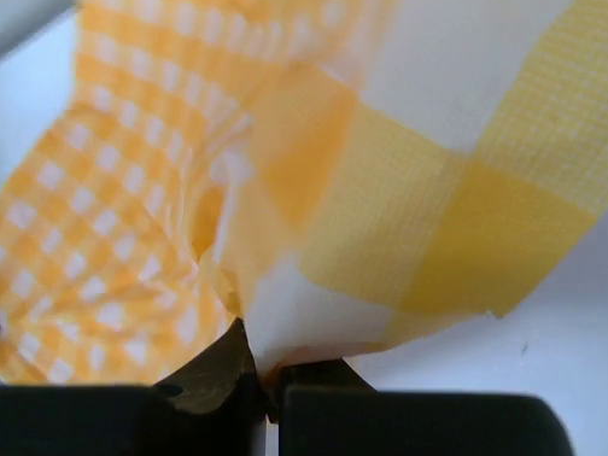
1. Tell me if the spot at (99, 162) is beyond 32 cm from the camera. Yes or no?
Yes
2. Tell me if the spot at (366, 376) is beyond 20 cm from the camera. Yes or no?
Yes
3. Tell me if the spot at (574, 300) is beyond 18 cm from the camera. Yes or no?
Yes
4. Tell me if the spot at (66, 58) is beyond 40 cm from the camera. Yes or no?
Yes
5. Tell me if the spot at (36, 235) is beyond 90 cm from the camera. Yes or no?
No
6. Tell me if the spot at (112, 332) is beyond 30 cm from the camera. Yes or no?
Yes
